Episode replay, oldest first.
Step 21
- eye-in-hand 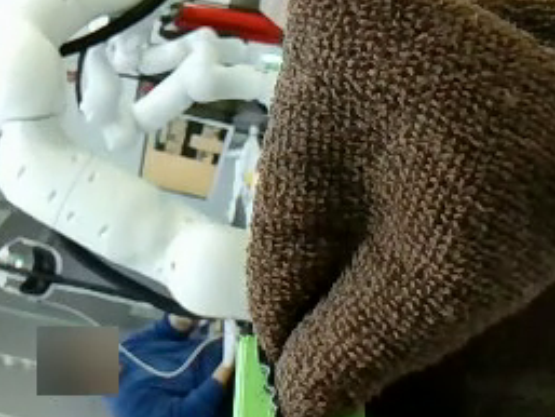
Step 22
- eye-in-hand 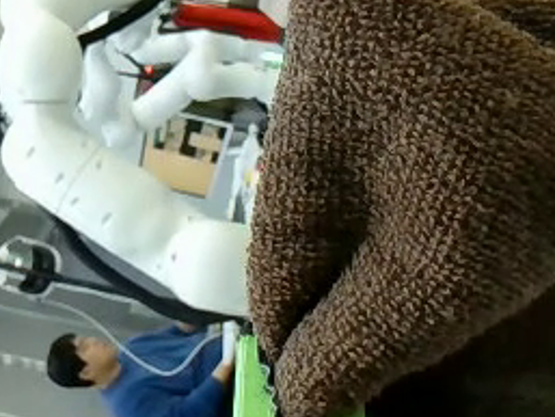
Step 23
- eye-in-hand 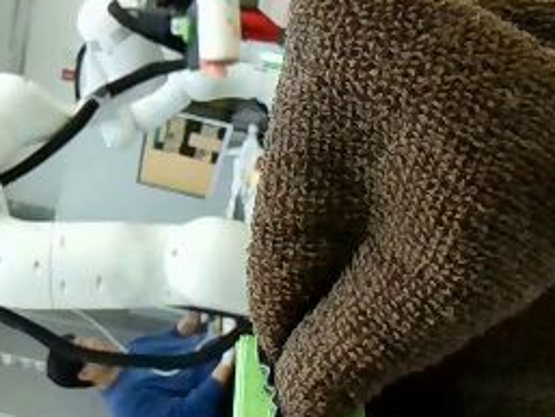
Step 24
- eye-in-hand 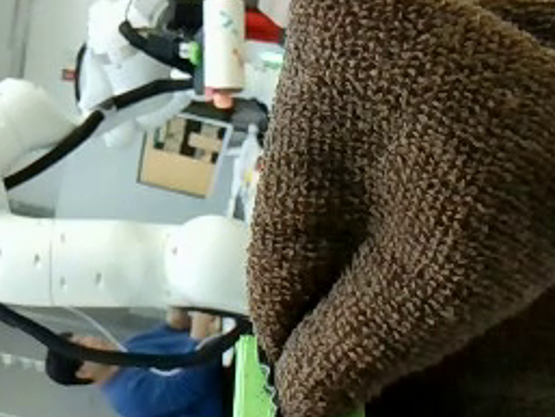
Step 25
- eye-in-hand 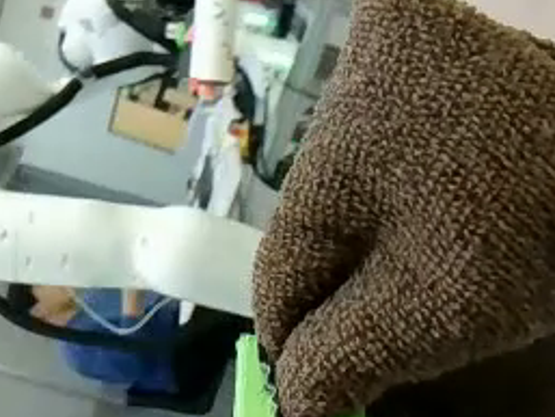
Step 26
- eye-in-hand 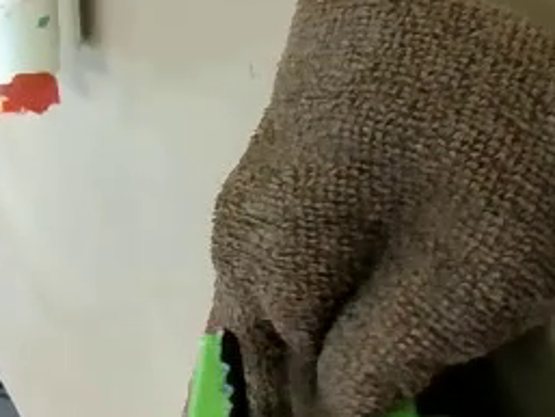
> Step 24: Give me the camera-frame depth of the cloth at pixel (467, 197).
It's about 103 millimeters away.
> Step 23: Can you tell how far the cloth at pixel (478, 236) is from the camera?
About 102 millimeters.
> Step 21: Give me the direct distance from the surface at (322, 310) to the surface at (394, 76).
Roughly 34 millimeters in a straight line.
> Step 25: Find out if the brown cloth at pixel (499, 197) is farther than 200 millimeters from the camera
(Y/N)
N
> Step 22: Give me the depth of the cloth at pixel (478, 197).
It's about 101 millimeters away.
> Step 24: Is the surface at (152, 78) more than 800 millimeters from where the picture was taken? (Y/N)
Y
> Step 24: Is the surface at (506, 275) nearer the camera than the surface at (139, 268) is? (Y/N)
Y
